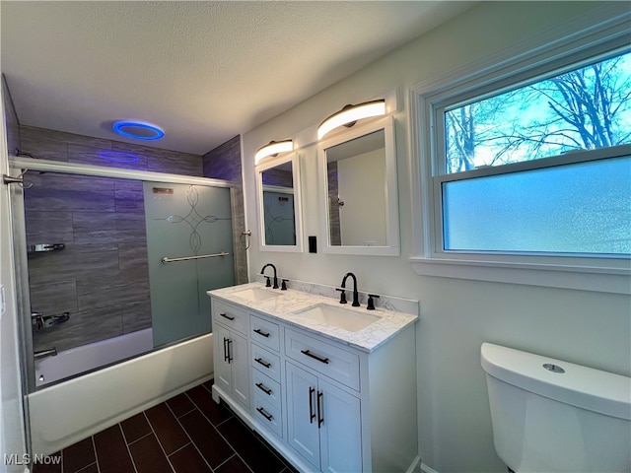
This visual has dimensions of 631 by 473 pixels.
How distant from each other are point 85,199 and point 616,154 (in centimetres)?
357

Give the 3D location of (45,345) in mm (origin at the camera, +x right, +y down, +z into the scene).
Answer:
(-2326, 940, 2133)

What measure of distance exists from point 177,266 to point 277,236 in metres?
1.04

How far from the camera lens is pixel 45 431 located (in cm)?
153

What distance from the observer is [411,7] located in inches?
43.8

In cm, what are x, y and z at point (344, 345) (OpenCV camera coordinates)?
(13, 48, 110)

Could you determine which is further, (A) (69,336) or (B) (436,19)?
(A) (69,336)

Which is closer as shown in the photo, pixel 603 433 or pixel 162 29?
pixel 603 433

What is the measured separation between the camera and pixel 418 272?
4.36 feet

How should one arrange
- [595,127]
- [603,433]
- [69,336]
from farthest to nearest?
1. [69,336]
2. [595,127]
3. [603,433]

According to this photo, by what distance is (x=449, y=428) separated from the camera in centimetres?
127

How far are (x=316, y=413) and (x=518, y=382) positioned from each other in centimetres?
87

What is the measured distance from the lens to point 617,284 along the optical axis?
2.83 ft

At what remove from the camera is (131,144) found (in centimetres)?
264

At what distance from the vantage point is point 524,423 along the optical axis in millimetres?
911

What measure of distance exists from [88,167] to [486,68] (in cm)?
254

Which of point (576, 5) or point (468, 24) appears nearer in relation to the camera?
point (576, 5)

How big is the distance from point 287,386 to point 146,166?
2719mm

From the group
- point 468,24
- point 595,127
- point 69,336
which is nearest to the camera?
point 595,127

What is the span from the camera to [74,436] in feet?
5.34

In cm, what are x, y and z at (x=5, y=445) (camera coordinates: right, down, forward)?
(-134, 90, 107)

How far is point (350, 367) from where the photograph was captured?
108 cm

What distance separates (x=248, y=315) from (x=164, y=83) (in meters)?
1.60
